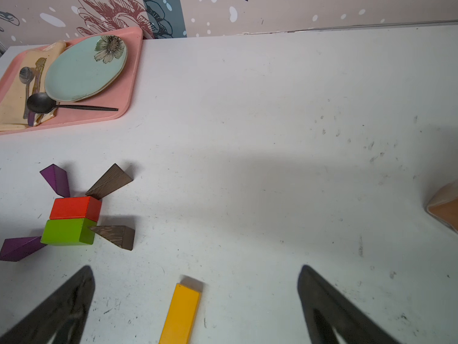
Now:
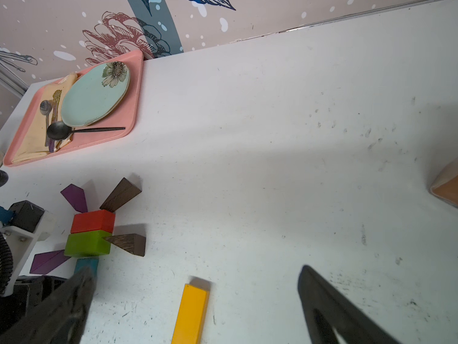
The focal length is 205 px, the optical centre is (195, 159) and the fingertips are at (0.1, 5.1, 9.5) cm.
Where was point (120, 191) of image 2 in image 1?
[110, 178]
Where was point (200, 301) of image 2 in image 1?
[193, 302]
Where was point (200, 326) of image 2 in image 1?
[191, 329]
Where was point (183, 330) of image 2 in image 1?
[172, 332]
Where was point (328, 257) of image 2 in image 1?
[325, 266]
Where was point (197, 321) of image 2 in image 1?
[188, 323]
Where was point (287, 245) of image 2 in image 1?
[285, 250]
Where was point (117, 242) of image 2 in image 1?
[104, 233]
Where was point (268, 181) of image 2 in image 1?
[269, 183]
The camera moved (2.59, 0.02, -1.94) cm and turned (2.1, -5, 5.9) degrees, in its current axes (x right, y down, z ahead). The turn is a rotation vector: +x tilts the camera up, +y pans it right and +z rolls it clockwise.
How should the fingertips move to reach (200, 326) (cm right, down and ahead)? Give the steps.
Match in image 1: (191, 329)
Lens distortion: small, but non-square pixels can throw off triangulation
Depth ≈ 23.1 cm
Right of the camera ≈ 0.5 cm
Down from the camera ≈ 17.6 cm
From the fingertips = (right, down, depth) - fingertips = (0.5, 17.6, 23.1) - (0.1, 5.1, 9.5) = (0.4, 12.5, 13.6) cm
Between the fingers? no
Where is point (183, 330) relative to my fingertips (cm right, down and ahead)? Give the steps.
Match in image 1: (172, 332)
Lens distortion: small
With the camera's turn undone = (172, 332) rotated by (-2.1, 5, -5.9) degrees = (208, 345)
Shift in x = 208 - 183 = 25 px
Pixels from centre = 208 - 195 = 13 px
Depth = (focal length × move right - pixels from centre × move ahead) / shift = (205 × 2.59 - 13 × (-1.94)) / 25 = (530.95 - (-25.22)) / 25 = 556.17 / 25 = 22.2 cm
Right of the camera ≈ -1.4 cm
Down from the camera ≈ 17.4 cm
From the fingertips = (right, down, depth) - fingertips = (-1.4, 17.4, 22.2) - (0.1, 5.1, 9.5) = (-1.5, 12.3, 12.7) cm
Between the fingers? no
